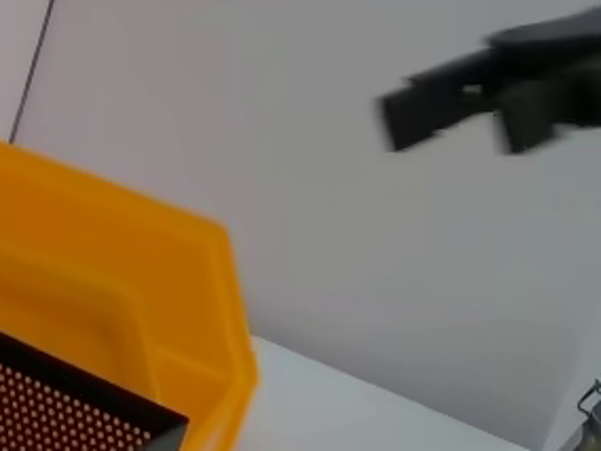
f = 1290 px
<question>Is it more than 50 centimetres from the camera to the point at (x=350, y=439)? (yes/no)</question>
<answer>yes</answer>
<question>Answer this for the image: the point at (x=479, y=407) closer to the camera than the point at (x=574, y=435)? (yes/no)</question>
<answer>yes</answer>
<question>Is the gap between the camera and the point at (x=199, y=320) smaller than 120 centimetres? (yes/no)</question>
<answer>yes</answer>
<question>In this image, which is closer: the point at (x=599, y=403) or the point at (x=187, y=130)?</question>
<answer>the point at (x=187, y=130)</answer>
<question>What is the depth value of the point at (x=377, y=297)? I need it in cm.</question>
<answer>about 84.1 centimetres</answer>
<question>How far off is the point at (x=599, y=403) from the point at (x=350, y=439)? I need it in cm.</question>
<answer>about 135.9 centimetres</answer>
